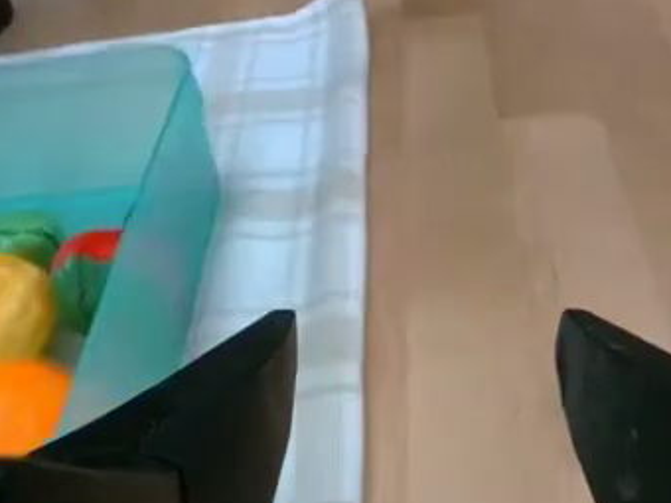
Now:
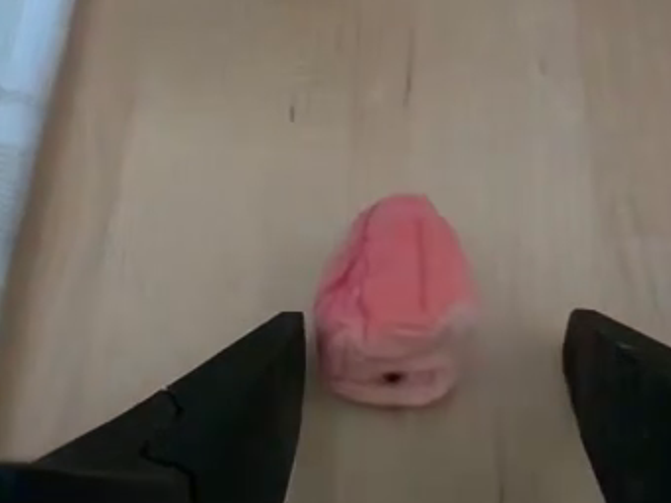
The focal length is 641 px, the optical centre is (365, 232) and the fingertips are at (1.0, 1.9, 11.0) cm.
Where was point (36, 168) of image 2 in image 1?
[365, 331]
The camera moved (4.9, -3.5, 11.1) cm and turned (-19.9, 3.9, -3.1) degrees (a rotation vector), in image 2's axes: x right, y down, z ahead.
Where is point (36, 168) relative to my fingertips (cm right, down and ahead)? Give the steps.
Same point in image 1: (365, 331)
Lens distortion: small
Without the rotation = (365, 331) rotated by (19.9, -3.9, 3.1) degrees = (321, 105)
Parallax in x = 321 − 36 = 285 px
Pixels from centre = 321 − 365 = -44 px
Depth = (focal length × move right − pixels from centre × move ahead) ÷ parallax = (641 × 4.9 − (-44) × 11.1) ÷ 285 = (3140.9 − (-488.4)) ÷ 285 = 3629.3 ÷ 285 = 12.7 cm
Right of the camera = (x − centre x) × depth ÷ focal length = (36 − 365) × 12.7 ÷ 641 = -6.5 cm
Down from the camera = (y − centre y) × depth ÷ focal length = (168 − 232) × 12.7 ÷ 641 = -1.3 cm
From the fingertips = (right, down, depth) − fingertips = (-6.5, -1.3, 12.7) − (1.0, 1.9, 11.0) = (-7.5, -3.2, 1.7) cm
Would closing now pinch that exact spot? no
